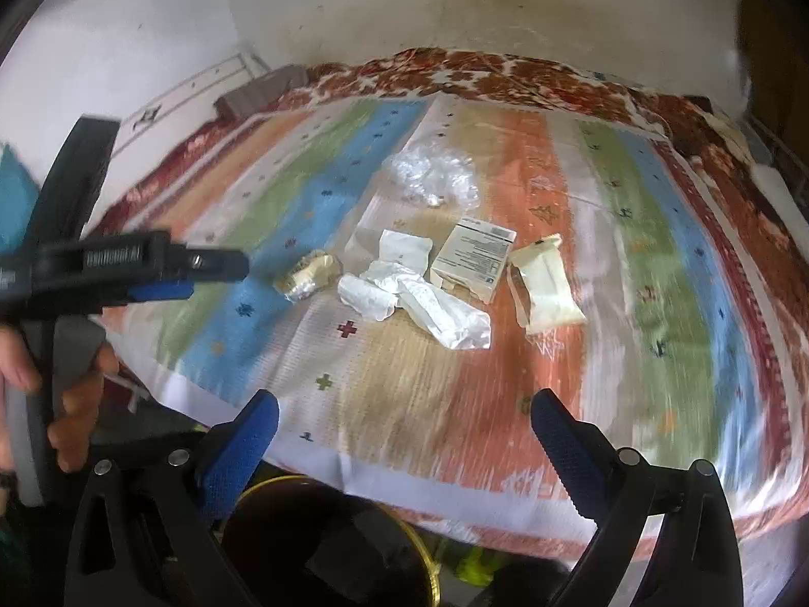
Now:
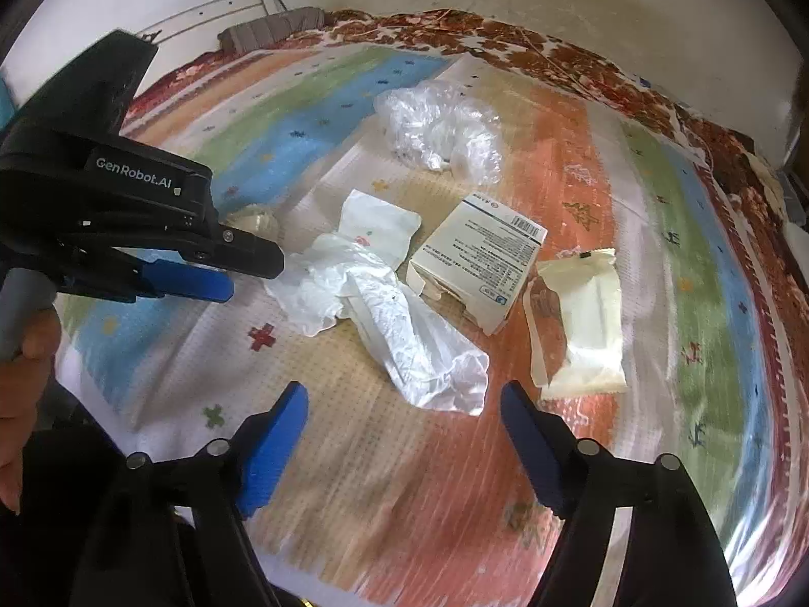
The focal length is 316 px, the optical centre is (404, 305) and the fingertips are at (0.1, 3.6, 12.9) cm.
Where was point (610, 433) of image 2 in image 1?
[581, 352]
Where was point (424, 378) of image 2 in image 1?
[453, 332]
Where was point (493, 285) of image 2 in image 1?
[484, 272]
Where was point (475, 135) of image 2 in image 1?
[457, 177]
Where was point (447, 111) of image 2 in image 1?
[434, 162]
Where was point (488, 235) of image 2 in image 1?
[476, 243]
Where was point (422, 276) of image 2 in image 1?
[439, 275]
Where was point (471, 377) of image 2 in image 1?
[480, 328]
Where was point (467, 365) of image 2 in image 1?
[476, 322]
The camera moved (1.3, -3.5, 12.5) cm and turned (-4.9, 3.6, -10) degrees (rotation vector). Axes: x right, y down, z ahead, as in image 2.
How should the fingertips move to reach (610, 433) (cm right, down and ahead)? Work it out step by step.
In image 1: (581, 352)
Lens distortion: too large to triangulate
Estimated depth ≈ 16.3 cm
Right of the camera ≈ 13.6 cm
Down from the camera ≈ 8.5 cm
From the fingertips = (right, down, depth) - fingertips = (13.6, 8.5, 16.3) - (0.1, 3.6, 12.9) = (13.5, 4.9, 3.4) cm
Is that point where the fingertips would close? no
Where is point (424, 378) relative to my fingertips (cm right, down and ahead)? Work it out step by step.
In image 1: (453, 332)
Lens distortion: small
With the camera's turn undone = (453, 332) rotated by (4.9, -3.6, 10) degrees = (430, 311)
Shift in y = 311 - 378 = -67 px
Pixels from centre = 311 - 305 = 6 px
Depth = (focal length × move down - pixels from centre × move ahead) / shift = (316 × (-3.5) - 6 × 12.5) / (-67) = (-1106 - 75) / (-67) = -1181 / (-67) = 17.6 cm
Right of the camera = (x - centre x) × depth / focal length = (424 - 404) × 17.6 / 316 = 1.1 cm
Down from the camera = (y - centre y) × depth / focal length = (378 - 305) × 17.6 / 316 = 4.1 cm
From the fingertips = (right, down, depth) - fingertips = (1.1, 4.1, 17.6) - (0.1, 3.6, 12.9) = (1.0, 0.5, 4.7) cm
Is that point where the fingertips would close? no
